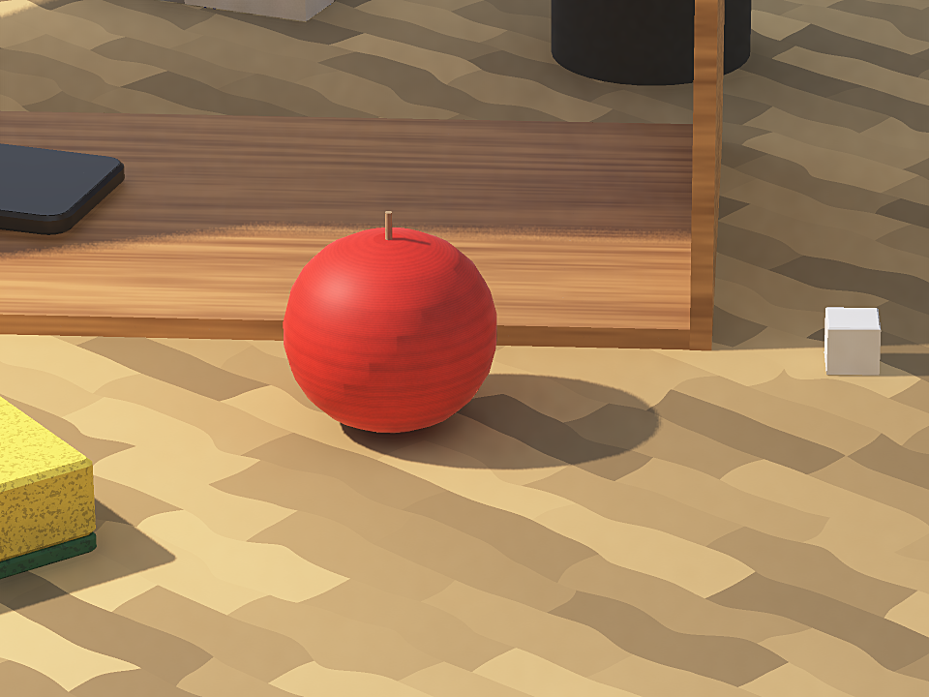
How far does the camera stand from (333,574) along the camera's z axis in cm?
141.0

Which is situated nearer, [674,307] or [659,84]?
[674,307]

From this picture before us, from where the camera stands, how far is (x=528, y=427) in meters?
1.514

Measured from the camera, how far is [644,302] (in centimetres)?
159.5

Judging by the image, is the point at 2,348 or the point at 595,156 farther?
the point at 595,156

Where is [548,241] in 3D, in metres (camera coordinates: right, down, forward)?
(0.033, -0.042, 1.650)

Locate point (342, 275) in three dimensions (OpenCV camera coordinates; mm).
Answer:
(-43, -26, 1479)

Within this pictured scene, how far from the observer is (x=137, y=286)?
1613 mm

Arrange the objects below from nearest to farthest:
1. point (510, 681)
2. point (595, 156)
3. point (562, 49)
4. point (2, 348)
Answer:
point (510, 681), point (2, 348), point (595, 156), point (562, 49)

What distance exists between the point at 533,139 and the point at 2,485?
417 mm

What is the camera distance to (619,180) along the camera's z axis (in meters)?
1.707

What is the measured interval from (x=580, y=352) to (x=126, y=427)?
0.176 meters

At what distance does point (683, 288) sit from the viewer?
1.606 metres

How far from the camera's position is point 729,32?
6.020 ft

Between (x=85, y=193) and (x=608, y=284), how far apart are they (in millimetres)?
219

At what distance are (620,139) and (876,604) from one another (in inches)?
15.96

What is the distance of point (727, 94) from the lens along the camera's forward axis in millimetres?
1819

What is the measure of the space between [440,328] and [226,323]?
0.137m

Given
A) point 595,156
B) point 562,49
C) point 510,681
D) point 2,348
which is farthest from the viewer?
point 562,49

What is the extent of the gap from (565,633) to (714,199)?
0.246 metres

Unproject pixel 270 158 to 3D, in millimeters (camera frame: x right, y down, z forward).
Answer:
(-79, -78, 1733)

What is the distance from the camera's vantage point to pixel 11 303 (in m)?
1.599

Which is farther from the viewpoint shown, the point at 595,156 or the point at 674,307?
the point at 595,156
